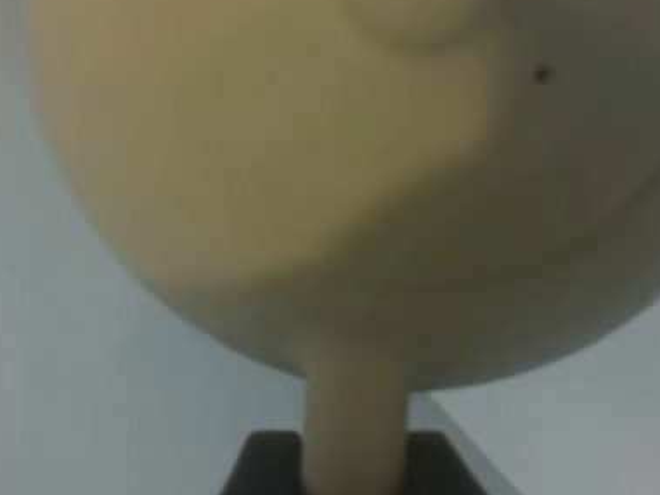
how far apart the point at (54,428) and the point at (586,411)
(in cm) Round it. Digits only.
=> 19
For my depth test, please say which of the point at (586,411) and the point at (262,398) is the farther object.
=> point at (262,398)
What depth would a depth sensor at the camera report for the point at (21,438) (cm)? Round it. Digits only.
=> 39
